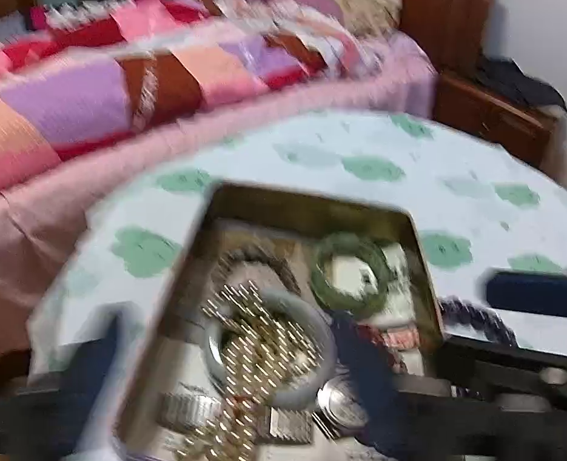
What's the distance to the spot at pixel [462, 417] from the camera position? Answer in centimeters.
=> Estimated at 7.0 centimeters.
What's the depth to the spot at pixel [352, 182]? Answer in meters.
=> Maybe 0.363 meters.
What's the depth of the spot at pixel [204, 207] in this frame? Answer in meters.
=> Roughly 0.238 meters from the viewpoint.
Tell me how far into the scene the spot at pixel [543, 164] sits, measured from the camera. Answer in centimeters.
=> Approximately 114.9 centimeters.
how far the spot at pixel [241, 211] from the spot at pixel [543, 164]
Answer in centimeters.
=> Best guess: 136.7 centimeters.
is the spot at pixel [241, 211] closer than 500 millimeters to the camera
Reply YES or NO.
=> YES
